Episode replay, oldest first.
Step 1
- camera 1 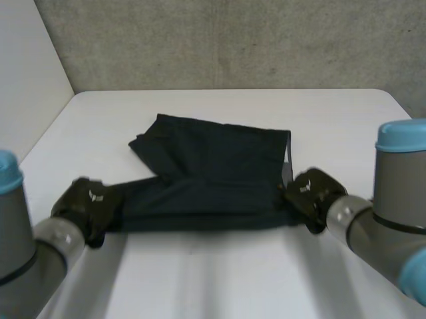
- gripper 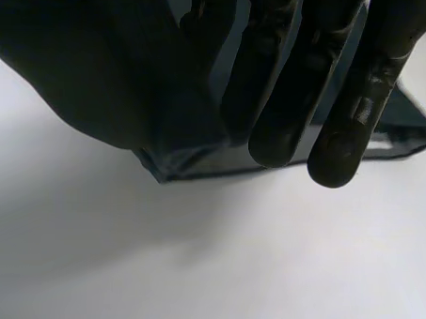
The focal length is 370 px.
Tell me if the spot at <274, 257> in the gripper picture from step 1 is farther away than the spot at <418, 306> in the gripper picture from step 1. No
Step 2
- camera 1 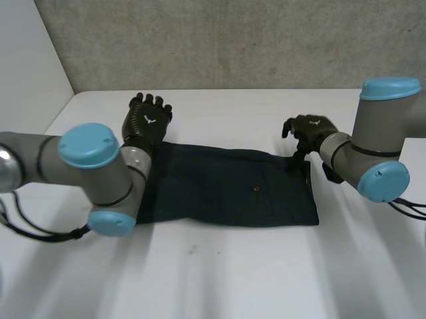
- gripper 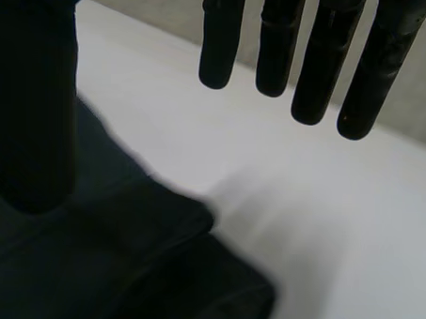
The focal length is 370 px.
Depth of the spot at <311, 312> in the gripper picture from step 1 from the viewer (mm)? Roughly 224 mm
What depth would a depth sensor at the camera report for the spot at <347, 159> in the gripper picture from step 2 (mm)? Roughly 375 mm
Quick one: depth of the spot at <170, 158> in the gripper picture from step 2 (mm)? Roughly 277 mm
